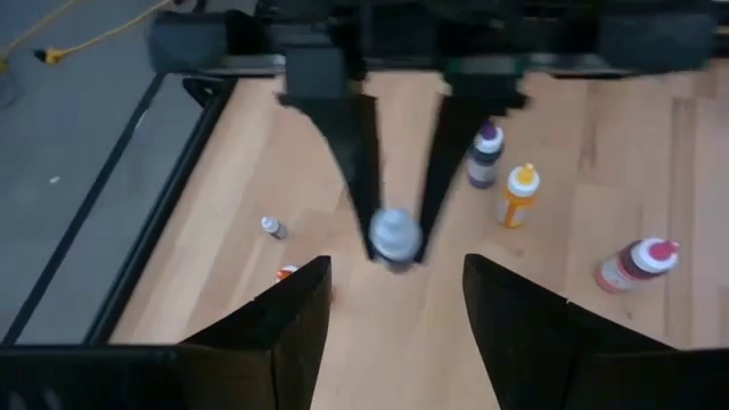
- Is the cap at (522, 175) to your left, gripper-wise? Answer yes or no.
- No.
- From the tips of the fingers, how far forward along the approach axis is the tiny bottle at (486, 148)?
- ~11.0 inches.
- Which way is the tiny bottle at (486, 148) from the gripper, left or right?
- Right.
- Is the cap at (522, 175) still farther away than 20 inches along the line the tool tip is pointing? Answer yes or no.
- No.
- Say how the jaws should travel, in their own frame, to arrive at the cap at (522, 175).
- 5.3 inches to the right, 1.3 inches down, 9.4 inches forward.
